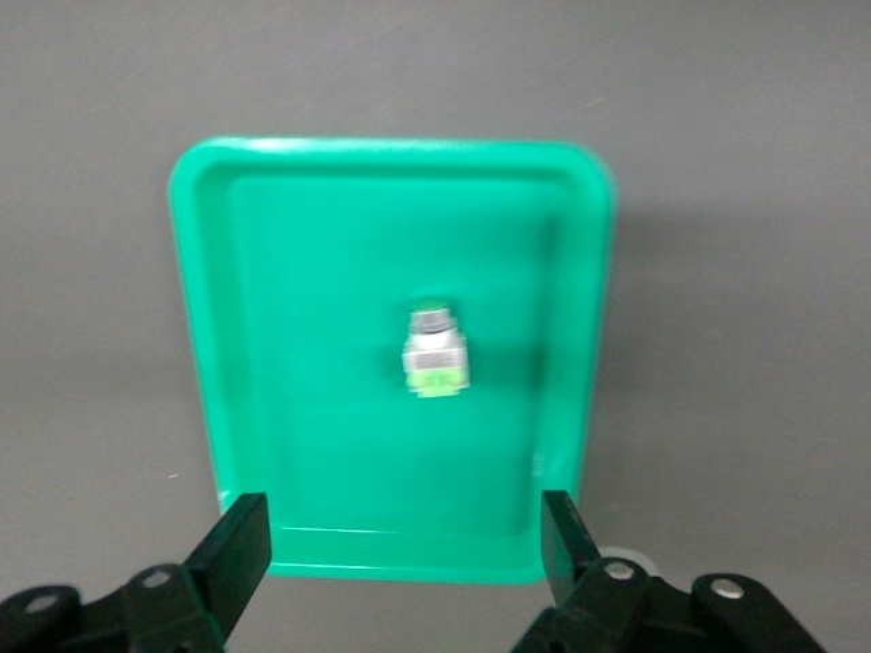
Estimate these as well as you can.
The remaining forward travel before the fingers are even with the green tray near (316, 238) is 19.3 centimetres.
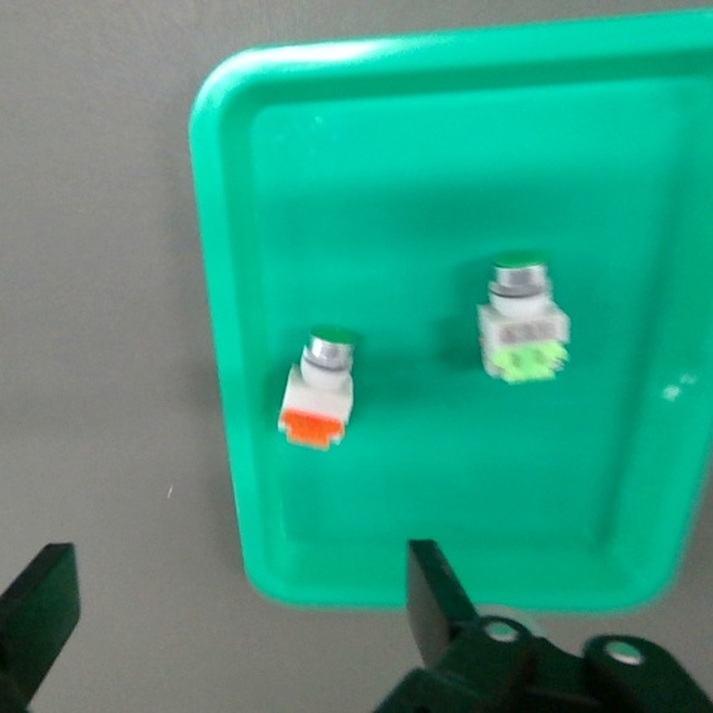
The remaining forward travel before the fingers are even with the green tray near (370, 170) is 13.8 centimetres.
